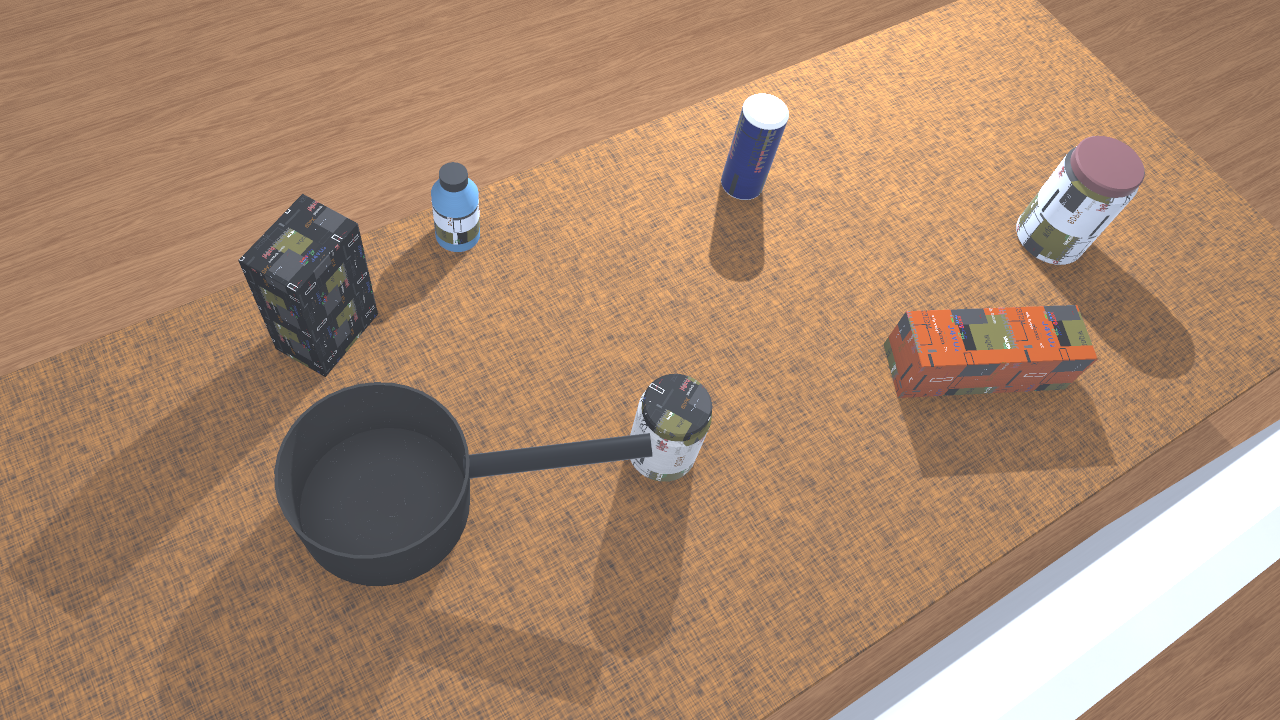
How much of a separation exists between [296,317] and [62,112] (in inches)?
57.09

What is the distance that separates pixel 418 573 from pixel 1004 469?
626 millimetres

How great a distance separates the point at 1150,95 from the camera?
2402mm

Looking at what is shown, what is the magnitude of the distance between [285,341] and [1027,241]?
87.0 cm

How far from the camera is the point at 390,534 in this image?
36.67 inches

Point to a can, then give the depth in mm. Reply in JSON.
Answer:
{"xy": [754, 145], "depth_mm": 1098}

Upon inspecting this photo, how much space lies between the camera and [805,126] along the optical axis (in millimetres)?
1258

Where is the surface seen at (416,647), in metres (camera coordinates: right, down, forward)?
(-0.205, 0.264, 0.888)

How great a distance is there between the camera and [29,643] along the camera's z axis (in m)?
0.851

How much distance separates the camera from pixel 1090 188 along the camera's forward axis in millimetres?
1081

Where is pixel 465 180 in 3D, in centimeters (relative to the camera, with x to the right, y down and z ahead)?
(-18.4, -18.9, 101.8)

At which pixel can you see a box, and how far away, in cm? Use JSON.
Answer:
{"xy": [311, 284], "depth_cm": 88.3}

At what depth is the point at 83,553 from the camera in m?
0.893

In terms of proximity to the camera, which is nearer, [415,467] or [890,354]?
[415,467]

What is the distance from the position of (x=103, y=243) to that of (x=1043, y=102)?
1.667 m

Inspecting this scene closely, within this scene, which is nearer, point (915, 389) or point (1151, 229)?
point (915, 389)

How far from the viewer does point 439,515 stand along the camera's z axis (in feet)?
3.105

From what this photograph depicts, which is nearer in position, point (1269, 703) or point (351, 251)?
point (351, 251)

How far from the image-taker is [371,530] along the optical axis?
93.1 centimetres
